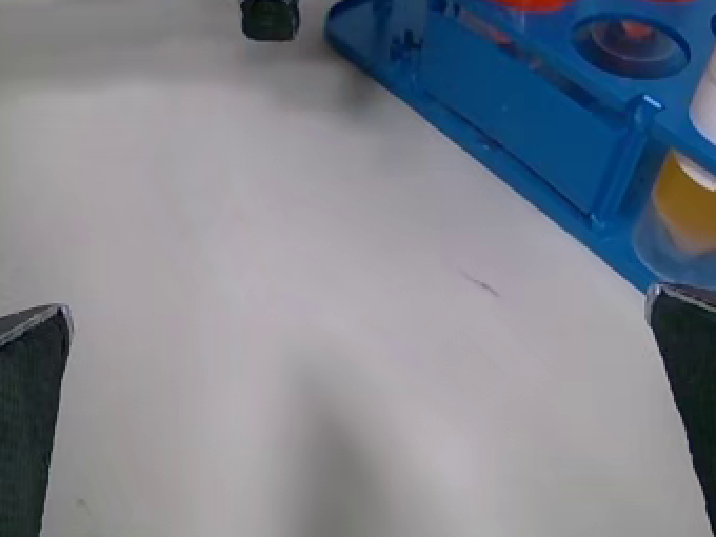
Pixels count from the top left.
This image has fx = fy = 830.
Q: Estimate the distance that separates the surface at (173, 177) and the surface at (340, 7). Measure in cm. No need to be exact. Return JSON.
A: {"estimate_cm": 9}
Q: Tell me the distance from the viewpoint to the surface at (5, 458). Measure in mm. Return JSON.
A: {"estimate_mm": 75}
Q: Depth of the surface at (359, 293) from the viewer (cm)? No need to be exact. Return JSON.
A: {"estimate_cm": 21}
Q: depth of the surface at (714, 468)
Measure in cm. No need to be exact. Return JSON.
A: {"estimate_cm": 9}
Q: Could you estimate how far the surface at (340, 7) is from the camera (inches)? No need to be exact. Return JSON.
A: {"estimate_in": 11}
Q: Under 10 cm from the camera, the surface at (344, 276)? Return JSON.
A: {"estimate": false}
